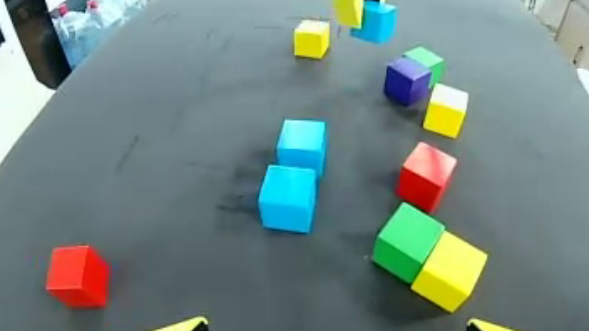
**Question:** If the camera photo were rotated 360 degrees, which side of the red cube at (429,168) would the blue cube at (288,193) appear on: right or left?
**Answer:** left

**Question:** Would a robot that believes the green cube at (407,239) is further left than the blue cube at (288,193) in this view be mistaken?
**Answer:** yes

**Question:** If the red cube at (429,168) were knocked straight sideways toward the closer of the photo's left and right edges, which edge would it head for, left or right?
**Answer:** right

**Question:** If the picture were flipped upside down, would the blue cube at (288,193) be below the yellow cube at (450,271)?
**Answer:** yes

